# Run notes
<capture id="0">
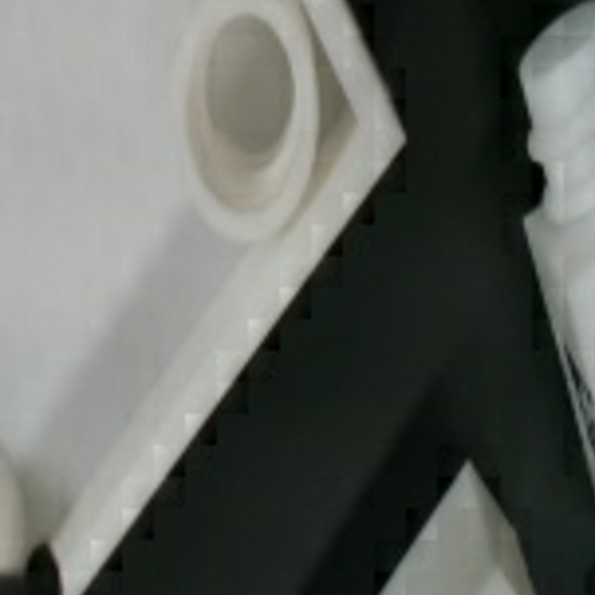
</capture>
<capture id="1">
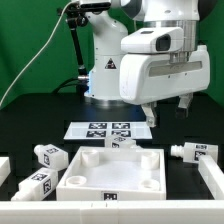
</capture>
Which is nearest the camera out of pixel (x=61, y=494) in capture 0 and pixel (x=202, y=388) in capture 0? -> pixel (x=202, y=388) in capture 0
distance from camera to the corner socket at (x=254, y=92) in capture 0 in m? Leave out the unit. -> 0.161
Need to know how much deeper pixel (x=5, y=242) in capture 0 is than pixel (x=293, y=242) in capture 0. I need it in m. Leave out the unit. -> 0.029
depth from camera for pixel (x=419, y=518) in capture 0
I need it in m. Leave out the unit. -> 0.191
